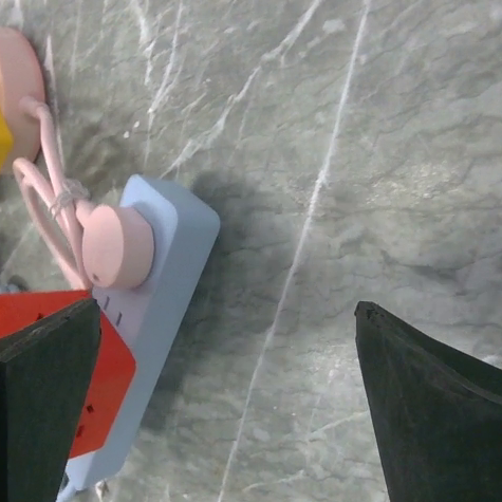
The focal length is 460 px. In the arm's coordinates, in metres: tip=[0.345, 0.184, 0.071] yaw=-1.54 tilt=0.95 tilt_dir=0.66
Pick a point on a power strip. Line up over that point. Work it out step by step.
Power strip: pixel (144, 311)
Where the gripper would land: (321, 279)
Offset right in the image ≈ -0.063 m
Offset up in the image ≈ -0.015 m
Image right, in the arm's axes = (cos(yaw), sin(yaw)) = (cos(-1.54), sin(-1.54)) = (0.031, -1.000)
Image up, in the arm's axes = (-sin(yaw), cos(yaw)) = (1.000, 0.031)
Move = offset right × image right + offset up × image up = -0.063 × (0.031, -1.000) + (-0.015) × (1.000, 0.031) = (-0.017, 0.063) m
Target = tip + move = (0.345, 0.184) + (-0.017, 0.063) = (0.328, 0.247) m
Distance to move = √((-0.017)² + 0.063²) = 0.065 m
Lined up before moving (within 0.02 m)? 0.065 ≥ 0.02, so no
